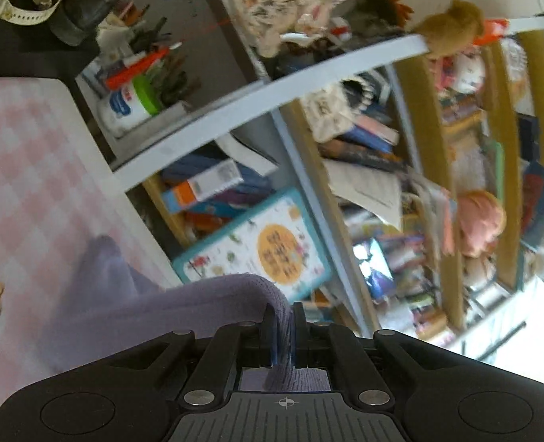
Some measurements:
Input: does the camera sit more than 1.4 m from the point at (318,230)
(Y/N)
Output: N
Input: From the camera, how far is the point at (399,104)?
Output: Looks like 64.3 cm.
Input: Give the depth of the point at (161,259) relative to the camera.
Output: About 50.1 cm.
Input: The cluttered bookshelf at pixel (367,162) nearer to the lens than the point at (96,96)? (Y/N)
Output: N
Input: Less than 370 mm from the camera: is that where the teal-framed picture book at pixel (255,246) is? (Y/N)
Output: N
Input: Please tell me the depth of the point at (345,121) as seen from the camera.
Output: It's roughly 52.6 cm from the lens.
